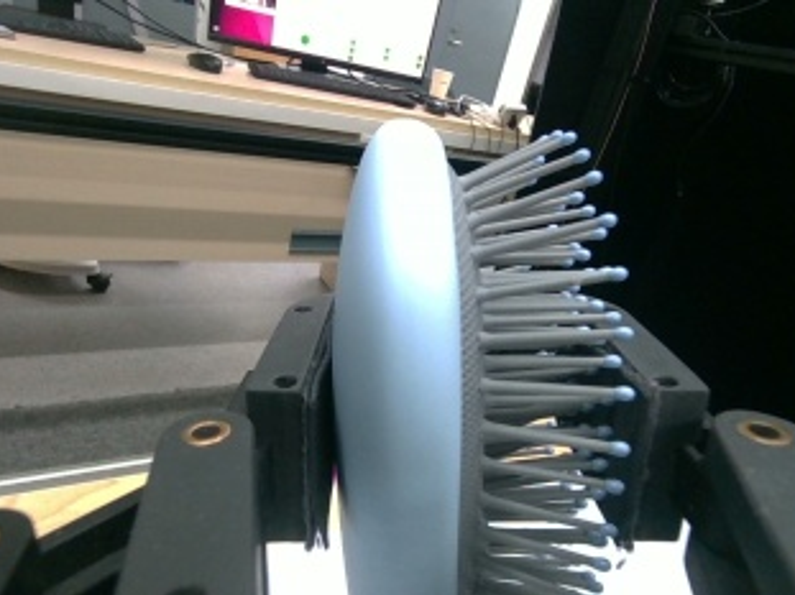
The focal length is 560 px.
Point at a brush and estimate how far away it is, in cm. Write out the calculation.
Location: (515, 471)
Edges: (333, 366), (617, 366)
Apparent size = 617 - 333 = 284 px
True size ≈ 4.4 cm
Depth = focal length × true size / apparent size = 560 × 4.4 / 284 = 8.7 cm
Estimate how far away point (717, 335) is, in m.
1.208
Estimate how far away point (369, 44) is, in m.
1.539
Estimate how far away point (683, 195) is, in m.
1.268
